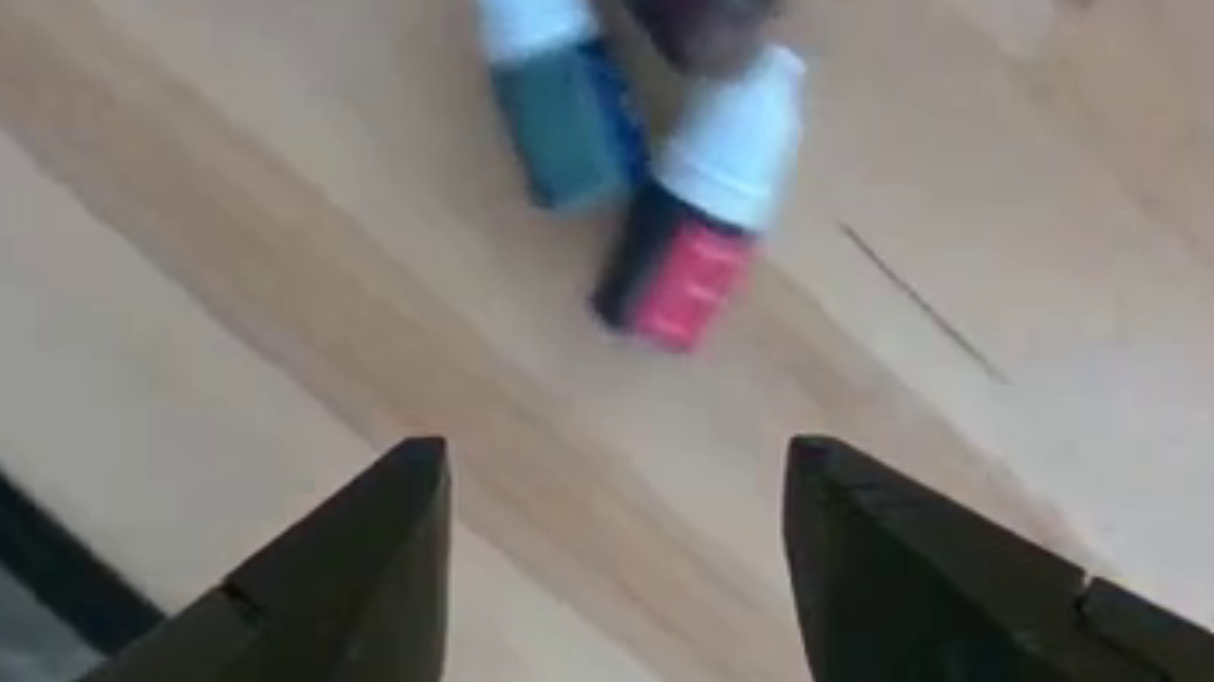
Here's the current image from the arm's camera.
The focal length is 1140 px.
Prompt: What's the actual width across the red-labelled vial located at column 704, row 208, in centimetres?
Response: 1.9 cm

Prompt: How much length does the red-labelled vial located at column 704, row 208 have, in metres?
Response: 0.047 m

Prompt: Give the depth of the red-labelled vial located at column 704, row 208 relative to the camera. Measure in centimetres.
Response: 16.6 cm

